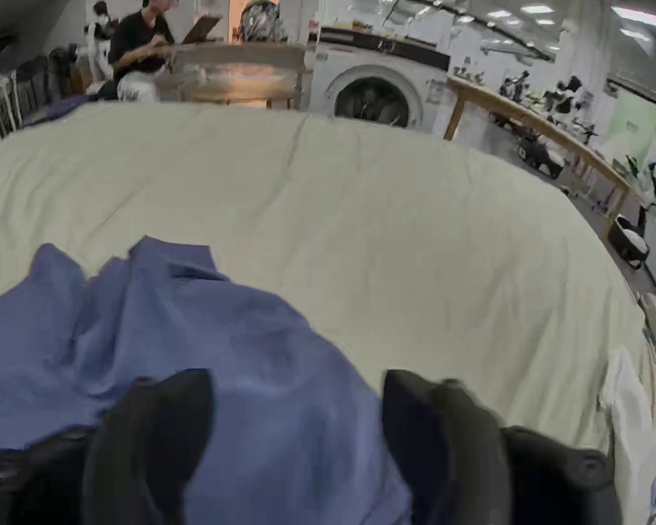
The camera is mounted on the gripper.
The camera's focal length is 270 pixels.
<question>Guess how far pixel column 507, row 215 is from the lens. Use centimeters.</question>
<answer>42.1 centimeters.</answer>
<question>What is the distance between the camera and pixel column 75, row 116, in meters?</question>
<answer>Roughly 0.521 meters from the viewpoint.</answer>
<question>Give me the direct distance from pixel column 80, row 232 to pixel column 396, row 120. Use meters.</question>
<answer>1.280 meters</answer>
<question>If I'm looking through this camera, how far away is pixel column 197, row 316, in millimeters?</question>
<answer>About 186 millimeters from the camera.</answer>
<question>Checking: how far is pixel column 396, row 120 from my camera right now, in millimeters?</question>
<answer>Somewhere near 1141 millimeters.</answer>
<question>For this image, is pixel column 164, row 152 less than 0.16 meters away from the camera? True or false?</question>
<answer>False.</answer>
